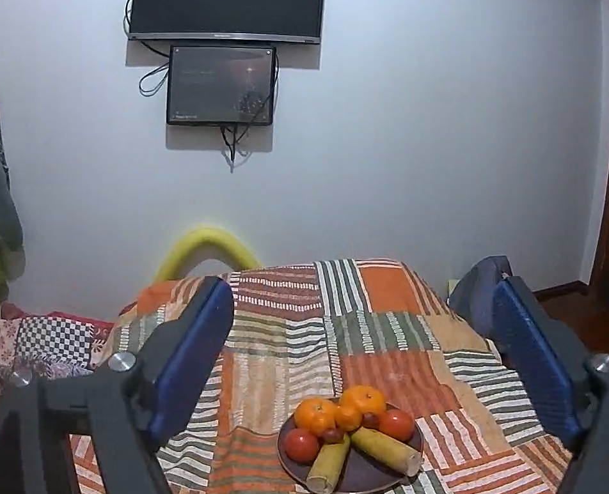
closer to camera: the point at x=421, y=183 or the dark plate at x=357, y=484?
the dark plate at x=357, y=484
what is distance of the small screen at x=221, y=85 to the camera
1.28 metres
Camera distance of the point at x=423, y=298?
0.87 metres
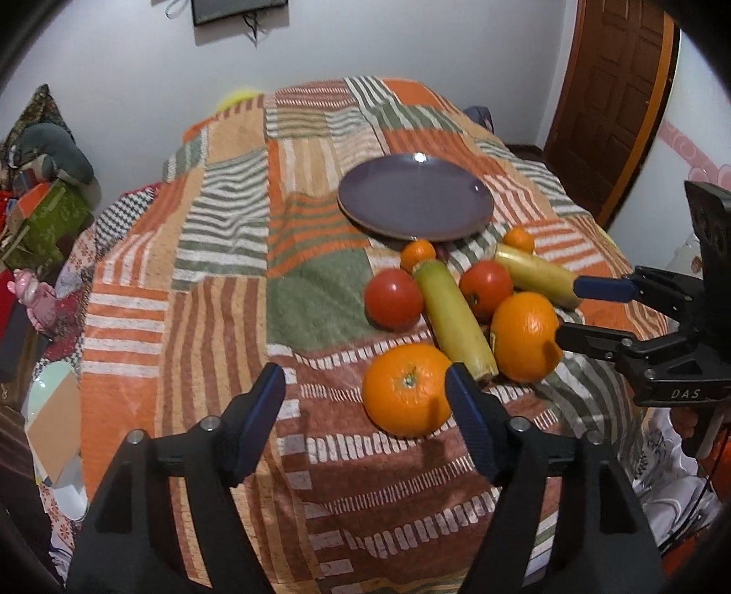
closer to camera: the patchwork blanket at x=219, y=255 or the purple plate at x=415, y=203?
the patchwork blanket
what is distance of the point at x=217, y=259 to the camera
0.27 metres
Camera distance of the point at x=562, y=162?
1.58 metres
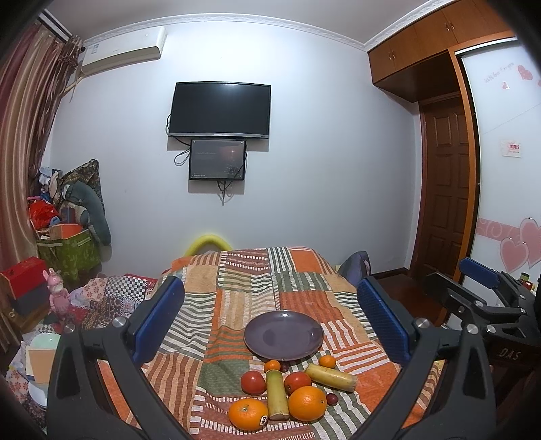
what is distance of the smaller screen at x=217, y=159 to the camera
1.34 metres
Camera distance of the wooden door at x=446, y=189?
1.48 metres
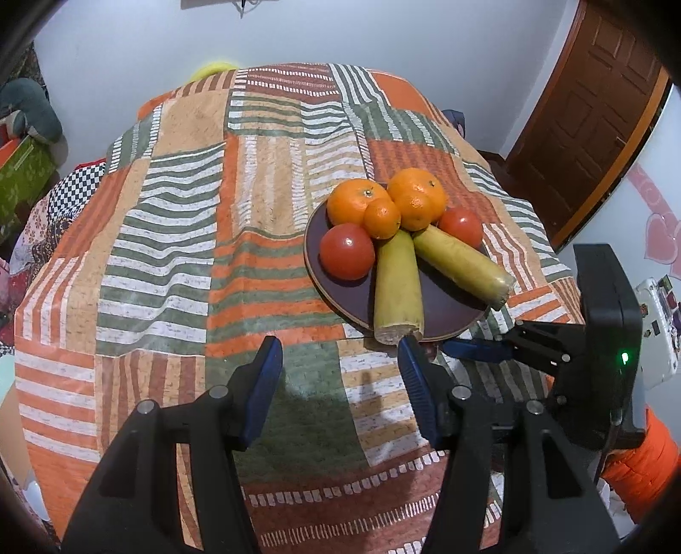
what is distance of the patchwork tablecloth at x=170, y=239 to the camera
0.24 metres
Camera distance of the dark plate at x=442, y=307?
0.22 metres
